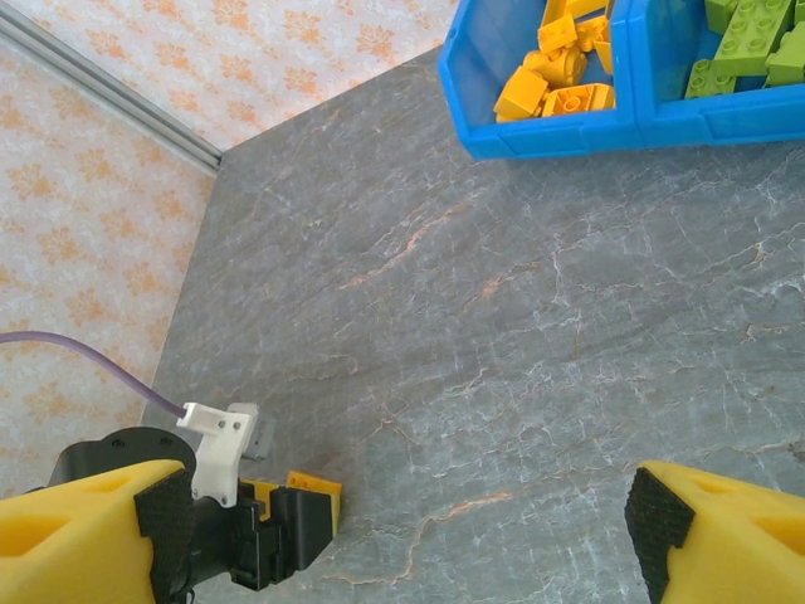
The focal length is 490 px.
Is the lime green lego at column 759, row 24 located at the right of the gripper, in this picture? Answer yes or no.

yes

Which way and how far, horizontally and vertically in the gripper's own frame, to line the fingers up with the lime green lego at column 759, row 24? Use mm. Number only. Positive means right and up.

(239, 94)

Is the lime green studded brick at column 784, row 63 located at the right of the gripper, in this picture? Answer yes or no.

yes

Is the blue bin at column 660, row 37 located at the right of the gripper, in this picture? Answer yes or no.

yes

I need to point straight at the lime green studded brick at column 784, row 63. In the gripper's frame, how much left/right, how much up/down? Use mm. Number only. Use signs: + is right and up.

(236, 71)

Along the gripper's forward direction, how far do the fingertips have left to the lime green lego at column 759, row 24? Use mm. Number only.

312

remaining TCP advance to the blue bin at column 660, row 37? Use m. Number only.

0.301

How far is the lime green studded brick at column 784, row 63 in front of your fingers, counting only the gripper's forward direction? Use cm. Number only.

27.1

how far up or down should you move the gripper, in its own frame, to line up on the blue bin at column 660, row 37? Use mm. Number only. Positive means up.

87

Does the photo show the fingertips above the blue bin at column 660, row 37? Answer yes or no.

no

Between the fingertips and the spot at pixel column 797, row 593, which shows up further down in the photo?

the spot at pixel column 797, row 593

